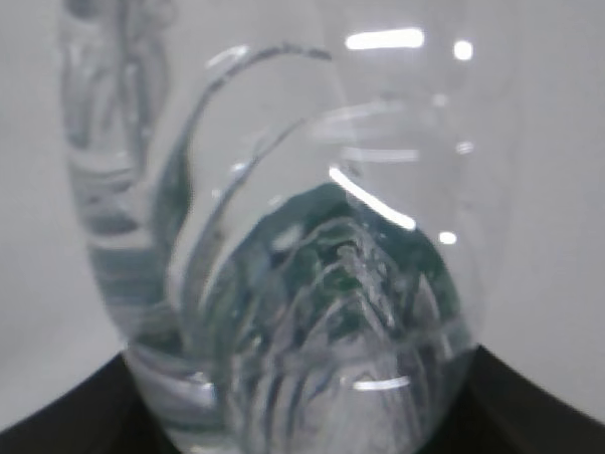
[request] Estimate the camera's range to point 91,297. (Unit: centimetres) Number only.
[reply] 29
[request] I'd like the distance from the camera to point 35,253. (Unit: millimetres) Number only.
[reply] 258
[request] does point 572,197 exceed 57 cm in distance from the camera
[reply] no
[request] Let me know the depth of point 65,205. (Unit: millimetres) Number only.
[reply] 277
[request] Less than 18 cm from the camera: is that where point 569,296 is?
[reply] no
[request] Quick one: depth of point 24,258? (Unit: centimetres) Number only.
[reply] 25
